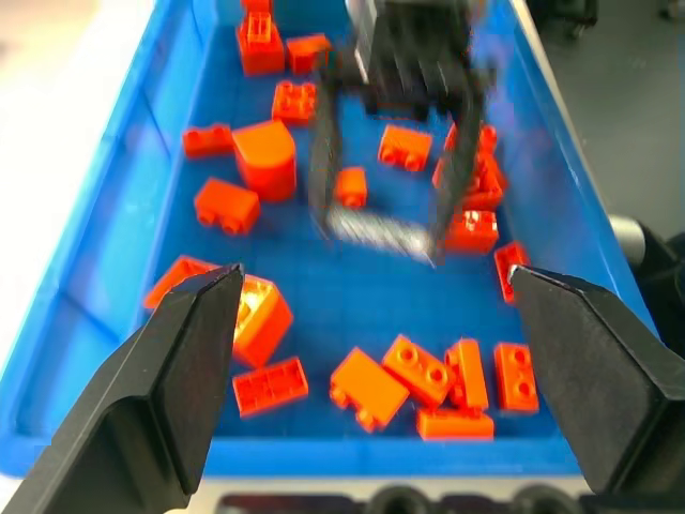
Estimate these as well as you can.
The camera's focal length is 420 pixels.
How far back from the lens is the spot at (572, 302)? Answer: Around 7.6 centimetres
Estimate how far from the lens the spot at (420, 135) is. Answer: Around 26.1 centimetres
How far away from the viewer does the spot at (20, 455) sit? Answer: Around 11.7 centimetres
Straight-line distance, the spot at (572, 302) to the spot at (248, 344)? Answer: Around 12.6 centimetres
How far off is the spot at (508, 239) from whoever took this picture? Answer: Around 23.6 centimetres
How far away from the viewer does the spot at (506, 412) sit? Answer: Around 18.9 centimetres
From the camera's point of view, is the spot at (195, 47) more than 70 centimetres away? Answer: No
